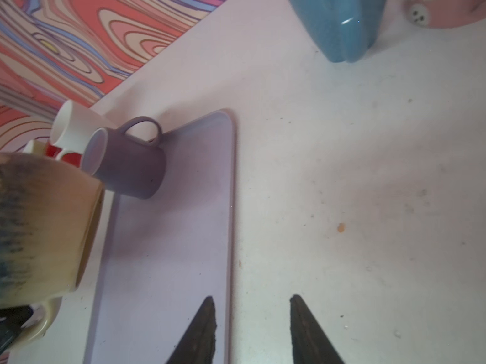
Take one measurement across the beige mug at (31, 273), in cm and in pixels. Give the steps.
Physical size ≈ 13.6 cm
Endpoints: (31, 154), (31, 340)
Size in the image = 340 − 154 = 186 px
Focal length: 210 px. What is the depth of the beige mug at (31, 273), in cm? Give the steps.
Distance from the camera = focal length × physical size ÷ size in the image = 210 × 13.6 ÷ 186 = 15.4 cm
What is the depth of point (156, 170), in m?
0.328
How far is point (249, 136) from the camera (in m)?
0.264
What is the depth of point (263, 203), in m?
0.230
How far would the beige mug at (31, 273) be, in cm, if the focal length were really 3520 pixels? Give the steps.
Distance from the camera = focal length × physical size ÷ size in the image = 3520 × 13.6 ÷ 186 = 257.4 cm
